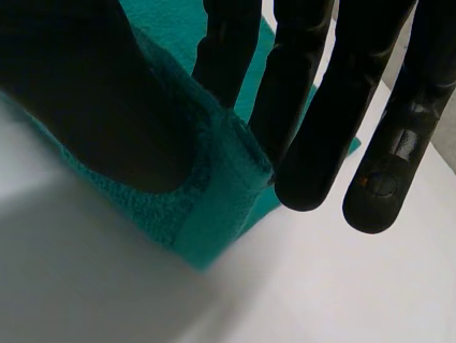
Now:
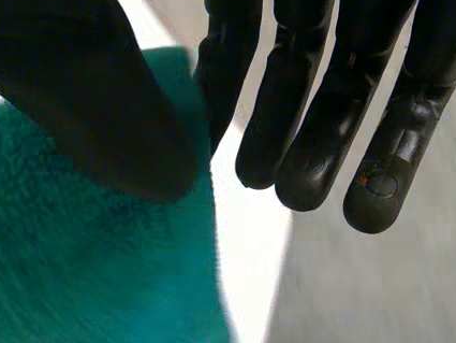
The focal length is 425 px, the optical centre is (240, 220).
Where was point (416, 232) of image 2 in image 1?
out of view
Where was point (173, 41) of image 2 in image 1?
hidden
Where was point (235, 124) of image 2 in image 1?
out of view
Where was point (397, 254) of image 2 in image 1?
out of view
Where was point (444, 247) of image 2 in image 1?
out of view
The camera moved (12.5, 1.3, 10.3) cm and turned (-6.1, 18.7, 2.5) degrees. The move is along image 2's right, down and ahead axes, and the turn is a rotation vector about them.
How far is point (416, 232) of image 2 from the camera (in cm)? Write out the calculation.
Same point in image 1: out of view, so can't triangulate
Estimated depth ≈ 66.1 cm
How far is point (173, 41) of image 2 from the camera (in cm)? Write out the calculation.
Same point in image 1: hidden, so can't triangulate
Estimated depth ≈ 58.8 cm
